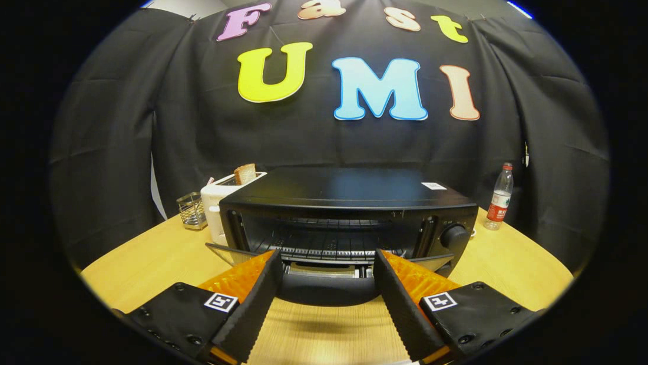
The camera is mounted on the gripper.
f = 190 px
| sensor-to-surface at (189, 105) distance | 606 mm |
| direct distance the black toaster oven at (350, 190)–the surface at (459, 172) | 655 mm |
| the black toaster oven at (350, 190) depth (from camera) | 244 mm |
| depth at the surface at (333, 44) | 555 mm |
| the surface at (307, 79) distance from viewpoint | 595 mm |
| distance between the surface at (307, 79) and the surface at (229, 53) | 430 mm |
| the surface at (229, 53) z-depth | 562 mm |
